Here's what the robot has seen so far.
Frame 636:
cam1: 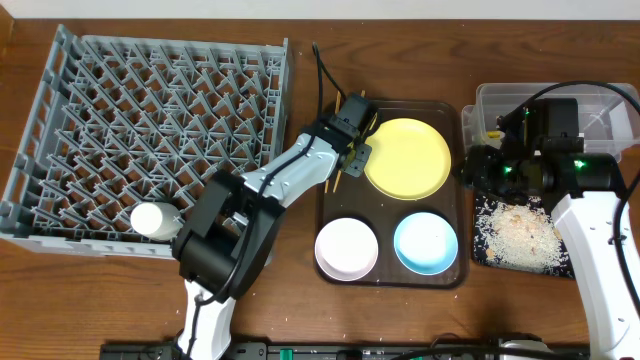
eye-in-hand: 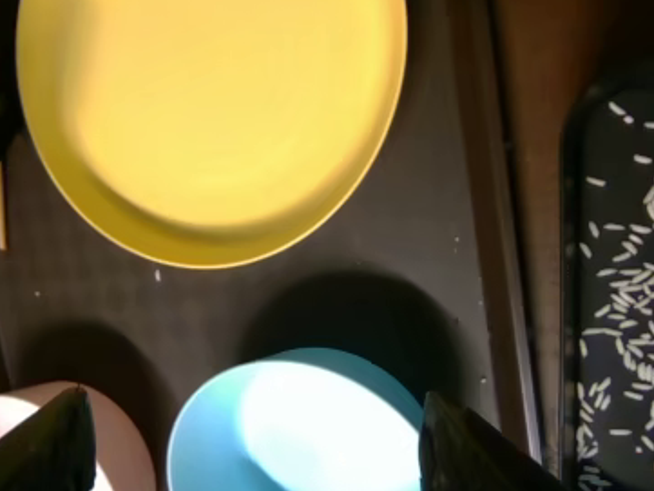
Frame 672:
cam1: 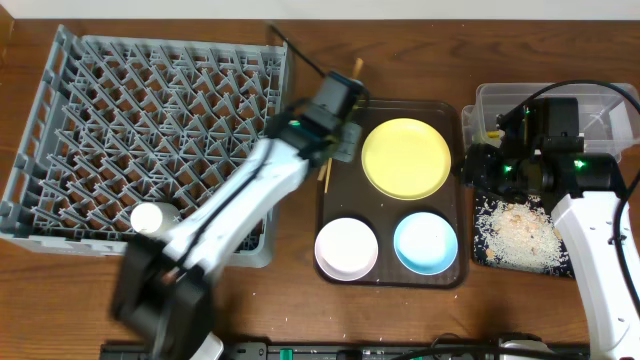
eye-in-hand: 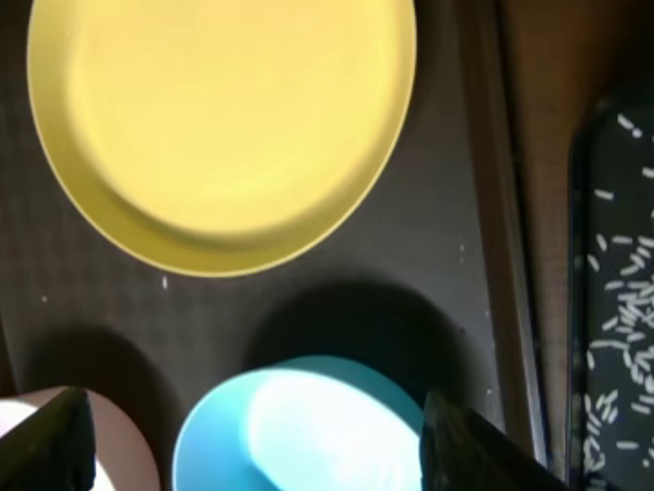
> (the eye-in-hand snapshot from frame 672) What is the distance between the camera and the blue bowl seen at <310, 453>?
Approximately 27.7 cm.
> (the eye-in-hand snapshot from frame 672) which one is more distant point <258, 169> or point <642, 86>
I think point <258, 169>.
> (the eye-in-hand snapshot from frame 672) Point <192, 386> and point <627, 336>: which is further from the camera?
Point <192, 386> is farther.
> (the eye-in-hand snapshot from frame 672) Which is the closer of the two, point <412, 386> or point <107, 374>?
point <412, 386>
